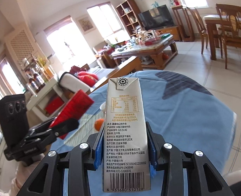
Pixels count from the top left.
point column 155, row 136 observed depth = 0.09 metres
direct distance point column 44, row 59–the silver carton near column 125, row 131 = 2.36 metres
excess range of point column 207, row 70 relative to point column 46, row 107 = 0.20 metres
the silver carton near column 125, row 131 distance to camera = 0.09 metres
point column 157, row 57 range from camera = 1.72 metres
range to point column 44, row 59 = 1.70 metres
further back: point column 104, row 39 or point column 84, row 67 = Point column 104, row 39
